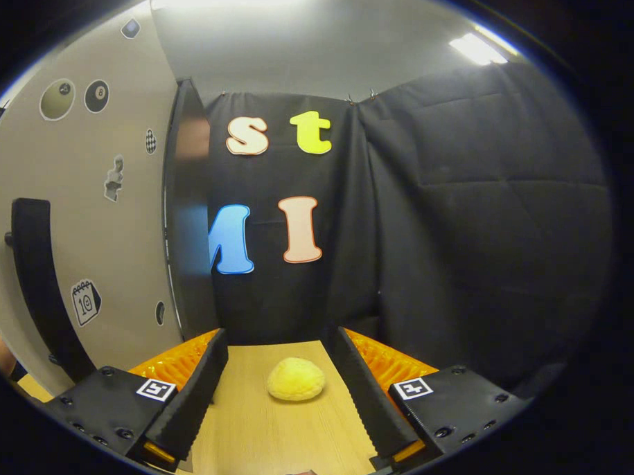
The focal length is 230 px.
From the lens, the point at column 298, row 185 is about 86.1 cm away.
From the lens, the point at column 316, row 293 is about 87.0 cm away.
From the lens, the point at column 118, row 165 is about 16.5 cm away.
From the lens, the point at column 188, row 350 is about 9.8 cm away.
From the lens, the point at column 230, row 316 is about 78.1 cm away.
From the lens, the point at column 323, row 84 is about 93.1 cm away.
